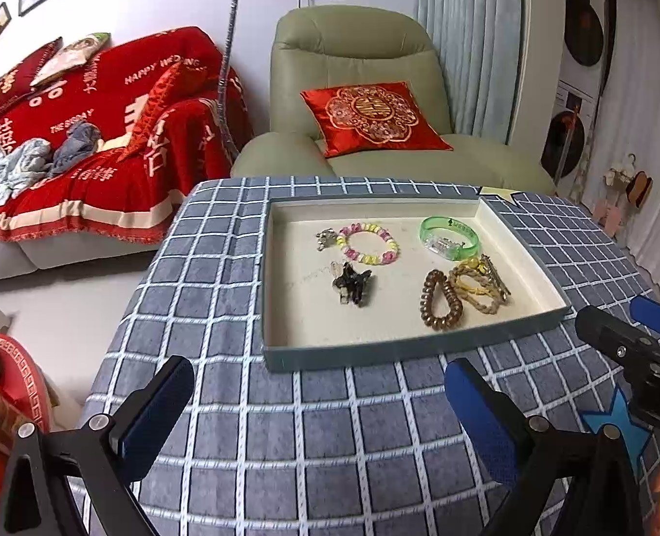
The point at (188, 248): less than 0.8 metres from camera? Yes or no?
yes

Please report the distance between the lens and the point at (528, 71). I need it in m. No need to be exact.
0.84 metres

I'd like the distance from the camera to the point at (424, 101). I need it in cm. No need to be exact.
109 centimetres

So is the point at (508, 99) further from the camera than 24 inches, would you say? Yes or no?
yes

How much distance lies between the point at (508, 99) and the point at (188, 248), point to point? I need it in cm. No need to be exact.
129 centimetres

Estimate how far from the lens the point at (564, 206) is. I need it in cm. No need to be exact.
47 centimetres

